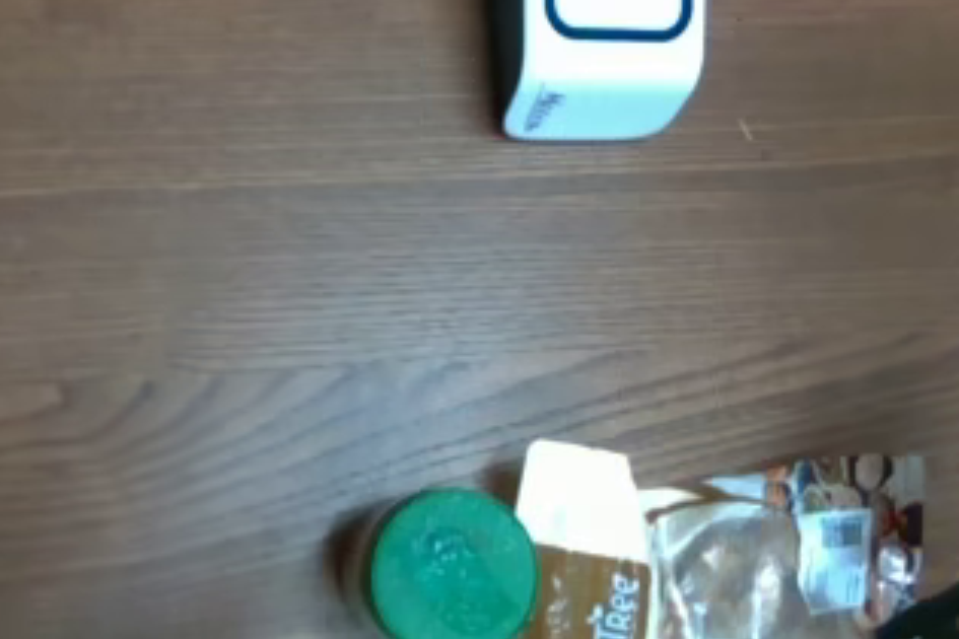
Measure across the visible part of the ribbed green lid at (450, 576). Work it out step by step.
True span ~ 6.6 cm
Edges: (366, 576), (537, 576)
Span in the image = 537 - 366 = 171 px
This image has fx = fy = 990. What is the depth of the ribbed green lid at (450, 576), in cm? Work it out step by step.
Depth = focal length * true span / span in the image = 990 * 6.6 / 171 = 38.2 cm
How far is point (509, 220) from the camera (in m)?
0.500
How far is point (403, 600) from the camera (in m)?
0.370
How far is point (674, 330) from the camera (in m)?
0.508
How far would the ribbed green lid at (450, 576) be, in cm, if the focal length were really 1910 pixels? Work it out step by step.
Depth = focal length * true span / span in the image = 1910 * 6.6 / 171 = 73.7 cm
